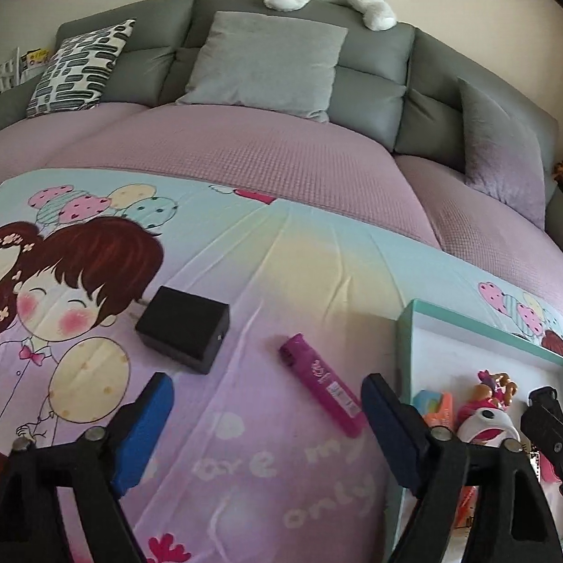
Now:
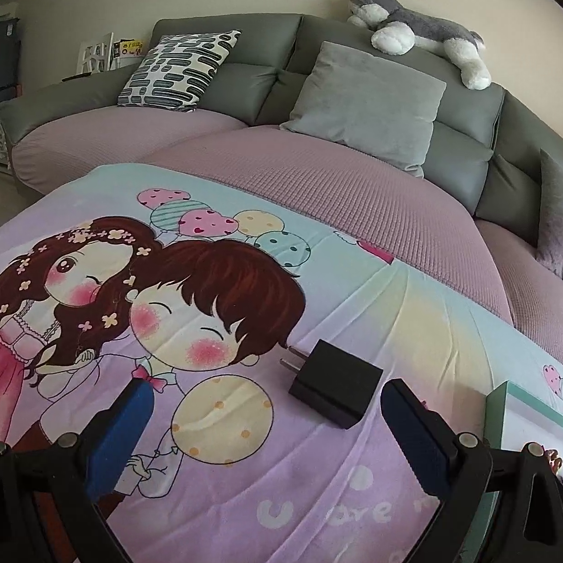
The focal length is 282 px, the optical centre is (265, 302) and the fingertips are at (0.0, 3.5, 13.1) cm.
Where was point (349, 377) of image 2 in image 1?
[188, 318]
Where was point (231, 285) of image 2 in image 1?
[95, 257]
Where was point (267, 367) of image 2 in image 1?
[125, 324]
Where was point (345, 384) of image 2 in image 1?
[184, 326]
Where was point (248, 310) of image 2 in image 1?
[108, 275]
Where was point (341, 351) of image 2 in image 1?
[184, 294]
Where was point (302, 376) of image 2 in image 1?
[141, 325]
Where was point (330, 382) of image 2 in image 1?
[167, 326]
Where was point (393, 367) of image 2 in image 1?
[260, 304]
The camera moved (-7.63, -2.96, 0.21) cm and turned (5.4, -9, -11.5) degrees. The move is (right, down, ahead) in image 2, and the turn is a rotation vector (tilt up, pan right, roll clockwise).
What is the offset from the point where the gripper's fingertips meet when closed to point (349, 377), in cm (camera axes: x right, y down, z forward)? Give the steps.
In image 1: (188, 318)
Lens distortion: small
Without the rotation = (188, 318) rotated by (-5.4, 9, 11.5) degrees = (229, 333)
Parallax in x = 229 - 349 = -120 px
Pixels from centre = 229 - 265 = -36 px
Depth = (focal length * move right - pixels from centre * move ahead) / parallax = (282 * (-7.63) - (-36) * 0.21) / (-120) = (-2151.66 - (-7.56)) / (-120) = -2144.1 / (-120) = 17.9 cm
Right of the camera ~ 5.7 cm
Down from the camera ~ 5.0 cm
Offset = (right, down, depth) - fingertips = (5.7, 5.0, 17.9) - (0.0, 3.5, 13.1) = (5.7, 1.5, 4.8) cm
Between the fingers? no
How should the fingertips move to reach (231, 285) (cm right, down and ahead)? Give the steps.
In image 1: (95, 257)
Lens distortion: too large to triangulate
Depth ~ 23.6 cm
Right of the camera = (x - centre x) * depth / focal length = (231 - 265) * 23.6 / 282 = -2.8 cm
Down from the camera = (y - centre y) * depth / focal length = (285 - 302) * 23.6 / 282 = -1.4 cm
Offset = (right, down, depth) - fingertips = (-2.8, -1.4, 23.6) - (0.0, 3.5, 13.1) = (-2.8, -4.9, 10.5) cm
Between the fingers? no
